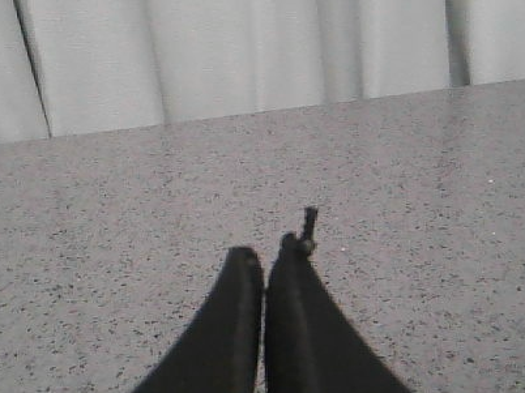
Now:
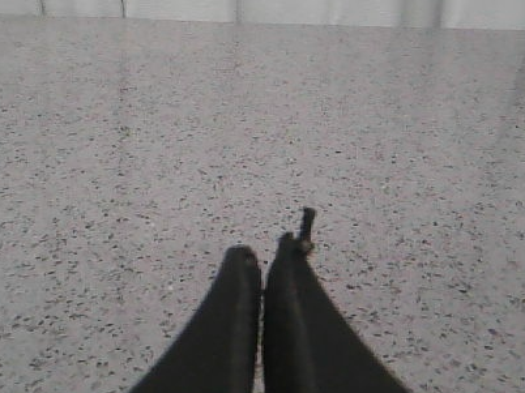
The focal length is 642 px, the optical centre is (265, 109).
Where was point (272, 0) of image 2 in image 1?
[198, 95]
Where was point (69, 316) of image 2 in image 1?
out of view
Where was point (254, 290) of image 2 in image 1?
on the gripper
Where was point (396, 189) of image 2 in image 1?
hidden
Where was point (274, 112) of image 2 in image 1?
[208, 236]
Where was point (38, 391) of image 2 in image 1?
out of view
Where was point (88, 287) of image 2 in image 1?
out of view
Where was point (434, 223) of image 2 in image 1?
hidden
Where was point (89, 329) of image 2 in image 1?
out of view
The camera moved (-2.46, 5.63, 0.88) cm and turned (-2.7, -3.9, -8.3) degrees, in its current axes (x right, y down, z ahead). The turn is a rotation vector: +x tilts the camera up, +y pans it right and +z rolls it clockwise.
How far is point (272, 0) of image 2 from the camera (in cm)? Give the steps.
Same point in image 1: (198, 95)
Lens distortion: small
With the camera's turn undone = (198, 95) rotated by (2.7, 3.9, 8.3) degrees = (247, 59)
Disparity in y = 59 - 0 = 59 px
Pixels from centre = 59 - 109 = -50 px
Depth = (focal length · move down - pixels from centre · move ahead) / disparity = (642 · 5.63 - (-50) · 0.88) / 59 = (3614.46 - (-44)) / 59 = 3658.46 / 59 = 62.0 cm
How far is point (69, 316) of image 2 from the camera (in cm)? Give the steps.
Same point in image 1: out of view, so can't triangulate
Estimated depth ≈ 23.4 cm
